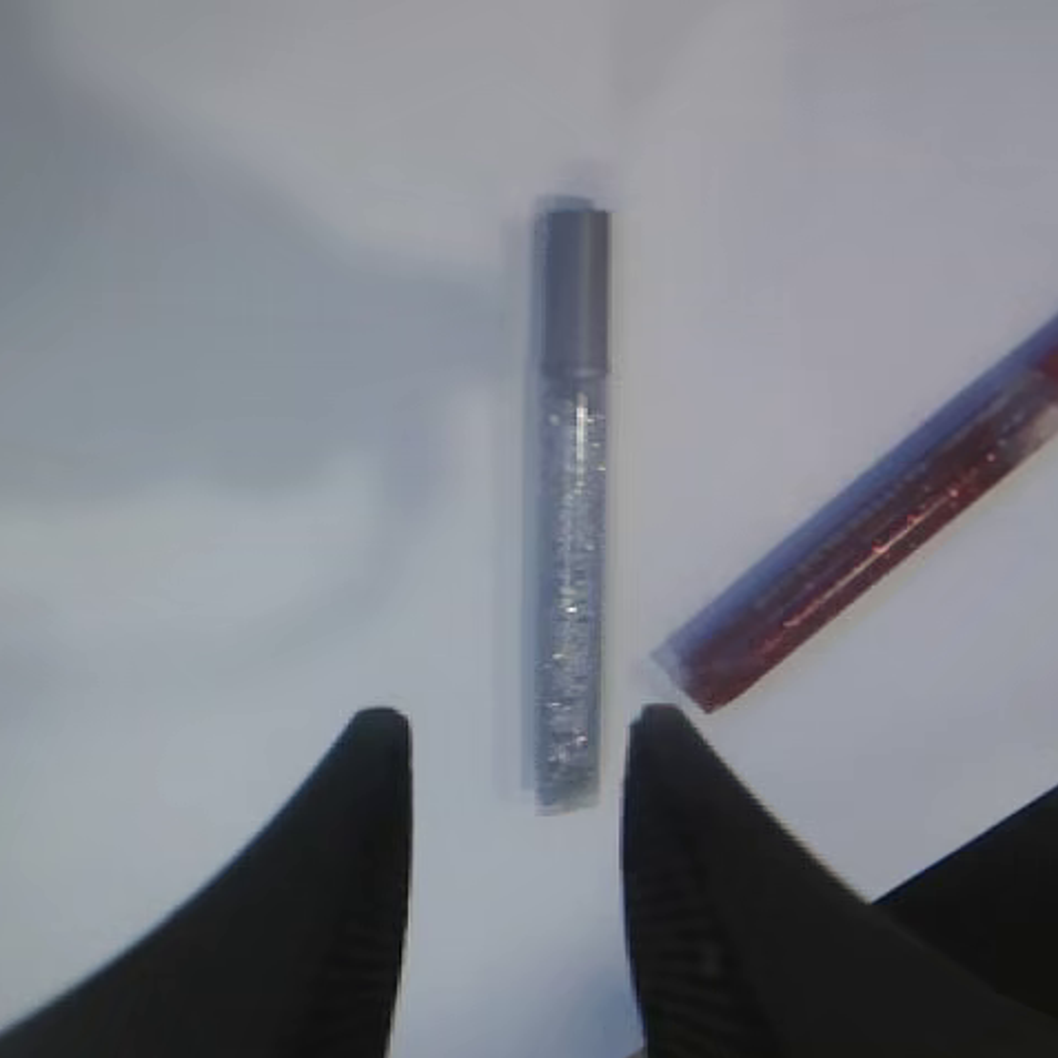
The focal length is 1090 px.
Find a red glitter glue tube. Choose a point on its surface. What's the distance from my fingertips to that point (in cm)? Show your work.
Where the fingertips would meet: at (520, 782), depth: about 12.0 cm
Red glitter glue tube: at (983, 433), depth: about 21.9 cm
Ahead = object depth - fingertip depth = 21.9 - 12.0 = 9.9 cm
Right of the fingertips: about 9.4 cm
Down from the fingertips: about -4.4 cm
Total distance = sqrt(ahead^2 + right^2 + down^2) = sqrt(9.9^2 + 9.4^2 + (-4.4)^2) = 14.3 cm
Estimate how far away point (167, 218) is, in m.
0.208
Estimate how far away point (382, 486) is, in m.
0.224
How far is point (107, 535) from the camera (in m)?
0.222
